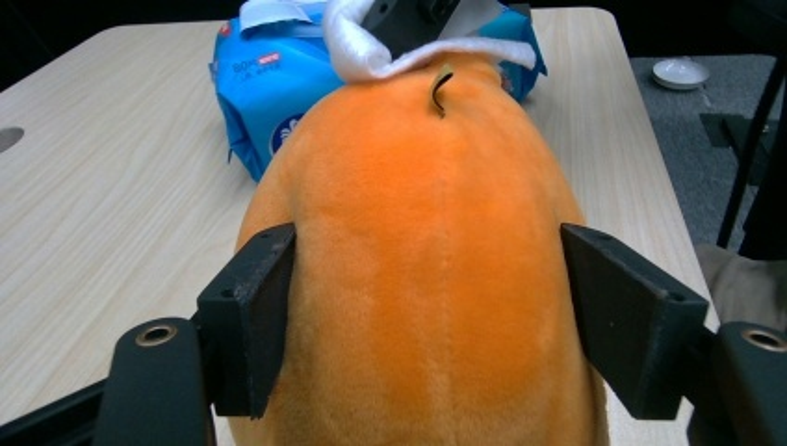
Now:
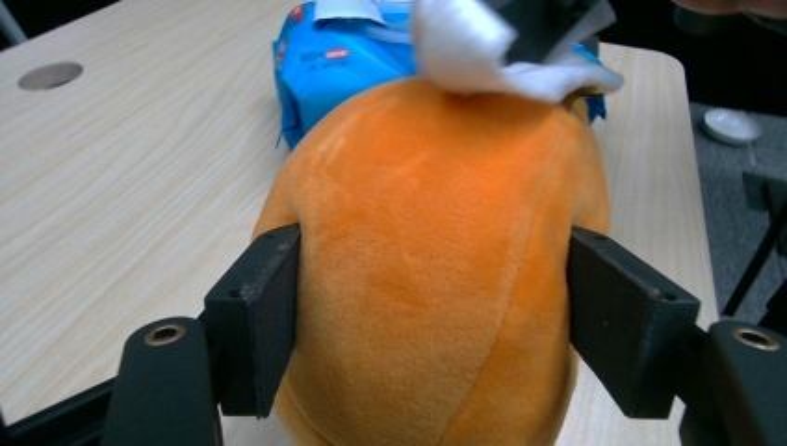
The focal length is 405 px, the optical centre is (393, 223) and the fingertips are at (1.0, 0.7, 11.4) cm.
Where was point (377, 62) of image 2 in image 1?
[311, 58]
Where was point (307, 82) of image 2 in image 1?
[245, 91]
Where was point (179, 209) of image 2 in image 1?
[142, 244]
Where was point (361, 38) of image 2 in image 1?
[289, 39]
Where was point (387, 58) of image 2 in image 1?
[320, 53]
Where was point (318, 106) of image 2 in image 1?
[261, 113]
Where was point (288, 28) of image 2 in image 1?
[219, 45]
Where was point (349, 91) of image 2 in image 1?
[288, 92]
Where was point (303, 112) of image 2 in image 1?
[247, 122]
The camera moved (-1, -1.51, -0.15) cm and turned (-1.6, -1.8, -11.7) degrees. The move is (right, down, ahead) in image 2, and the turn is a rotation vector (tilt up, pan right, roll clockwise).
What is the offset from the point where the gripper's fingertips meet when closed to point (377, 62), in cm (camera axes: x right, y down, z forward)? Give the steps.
In image 1: (311, 58)
Lens distortion: small
Corrected for the turn = (311, 58) rotated by (1.6, 1.8, 11.7) degrees = (360, 33)
Shift in y = 33 − 62 = -29 px
Pixels from centre = 33 − 223 = -190 px
Depth = (focal length × move down − pixels from centre × move ahead) / shift = (405 × (-1.51) − (-190) × (-0.15)) / (-29) = (-611.55 − 28.5) / (-29) = -640.05 / (-29) = 22.1 cm
Right of the camera = (x − centre x) × depth / focal length = (377 − 393) × 22.1 / 405 = -0.9 cm
Down from the camera = (y − centre y) × depth / focal length = (62 − 223) × 22.1 / 405 = -8.8 cm
Offset = (right, down, depth) − fingertips = (-0.9, -8.8, 22.1) − (1.0, 0.7, 11.4) = (-1.9, -9.5, 10.7) cm
Between the fingers? no
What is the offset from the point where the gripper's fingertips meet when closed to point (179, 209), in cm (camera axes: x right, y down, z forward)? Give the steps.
In image 1: (142, 244)
Lens distortion: small
Corrected for the turn = (142, 244) rotated by (1.6, 1.8, 11.7) degrees = (161, 183)
Shift in y = 183 − 209 = -26 px
Pixels from centre = 183 − 223 = -40 px
Depth = (focal length × move down − pixels from centre × move ahead) / shift = (405 × (-1.51) − (-40) × (-0.15)) / (-26) = (-611.55 − 6) / (-26) = -617.55 / (-26) = 23.8 cm
Right of the camera = (x − centre x) × depth / focal length = (179 − 393) × 23.8 / 405 = -12.6 cm
Down from the camera = (y − centre y) × depth / focal length = (209 − 223) × 23.8 / 405 = -0.8 cm
Offset = (right, down, depth) − fingertips = (-12.6, -0.8, 23.8) − (1.0, 0.7, 11.4) = (-13.6, -1.5, 12.4) cm
Between the fingers? no
